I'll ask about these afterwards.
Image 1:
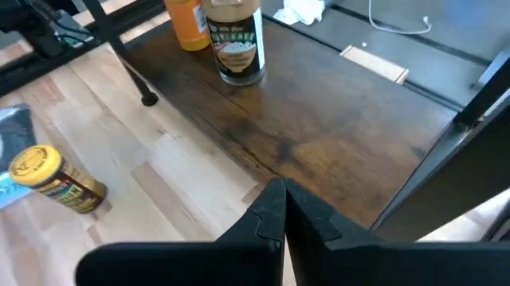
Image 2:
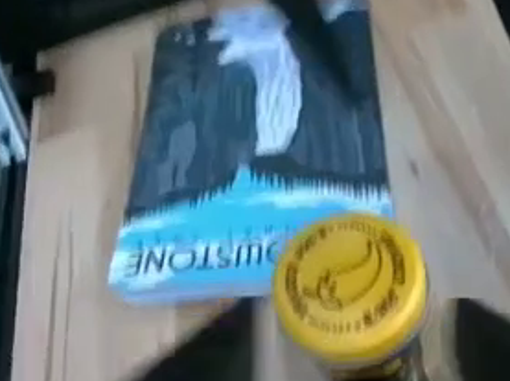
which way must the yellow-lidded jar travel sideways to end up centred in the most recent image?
left
